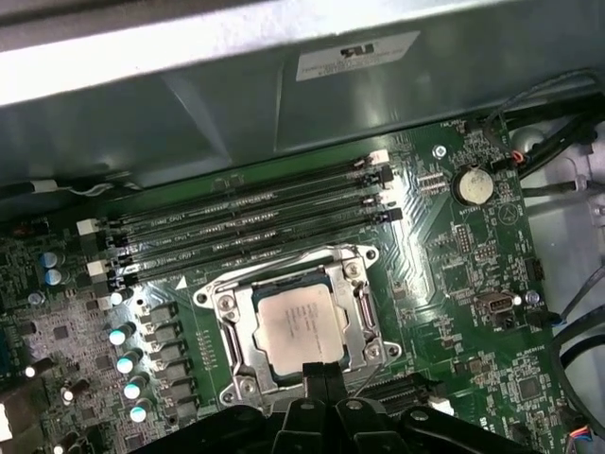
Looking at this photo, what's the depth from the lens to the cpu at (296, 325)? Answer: 0.197 metres
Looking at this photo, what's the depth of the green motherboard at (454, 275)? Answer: 0.212 metres
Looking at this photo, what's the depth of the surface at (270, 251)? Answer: 0.201 metres
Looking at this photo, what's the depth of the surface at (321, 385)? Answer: 0.132 metres
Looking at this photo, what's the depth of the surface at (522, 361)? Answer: 0.217 metres
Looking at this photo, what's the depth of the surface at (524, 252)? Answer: 0.216 metres
